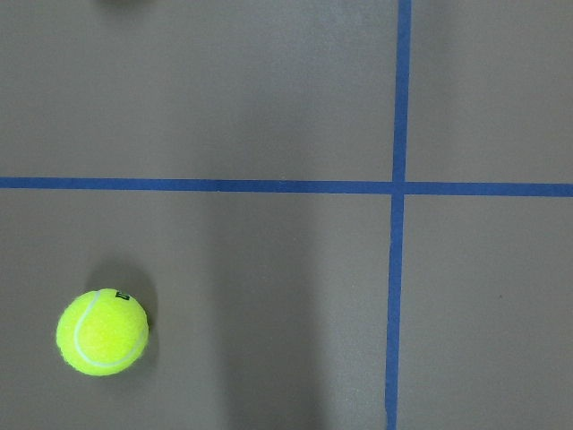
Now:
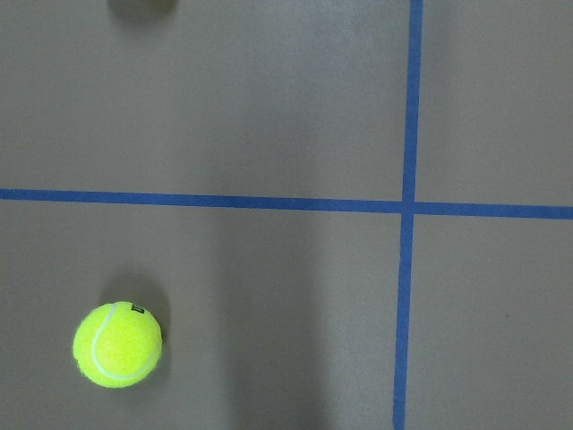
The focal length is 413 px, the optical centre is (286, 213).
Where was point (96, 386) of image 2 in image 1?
[80, 374]
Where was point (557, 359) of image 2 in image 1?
[551, 340]
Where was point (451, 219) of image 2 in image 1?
[442, 199]
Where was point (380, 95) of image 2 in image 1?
[368, 73]
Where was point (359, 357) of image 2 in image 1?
[350, 342]
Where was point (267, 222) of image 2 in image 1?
[254, 205]
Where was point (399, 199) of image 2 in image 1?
[389, 179]
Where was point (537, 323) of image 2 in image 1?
[531, 304]
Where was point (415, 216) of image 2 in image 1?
[406, 196]
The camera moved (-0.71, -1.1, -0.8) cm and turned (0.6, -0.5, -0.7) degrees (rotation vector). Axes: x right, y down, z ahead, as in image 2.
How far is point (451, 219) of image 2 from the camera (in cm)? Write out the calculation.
Match in image 1: (442, 199)
Lens distortion: small
Without the rotation = (442, 199) rotated by (-0.6, 0.5, 0.7) degrees = (446, 205)
Parallax in y = 205 - 219 = -14 px
Pixels from centre = 205 - 213 = -8 px
Depth = (focal length * move down - pixels from centre * move ahead) / parallax = (413 * (-1.1) - (-8) * (-0.8)) / (-14) = (-454.3 - 6.4) / (-14) = -460.7 / (-14) = 32.9 cm
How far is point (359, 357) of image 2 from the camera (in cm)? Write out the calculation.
Match in image 1: (350, 342)
Lens distortion: small
Without the rotation = (350, 342) rotated by (-0.6, 0.5, 0.7) degrees = (352, 348)
Parallax in y = 348 - 357 = -9 px, too small to triangulate
Estimated depth ≈ 34.9 cm
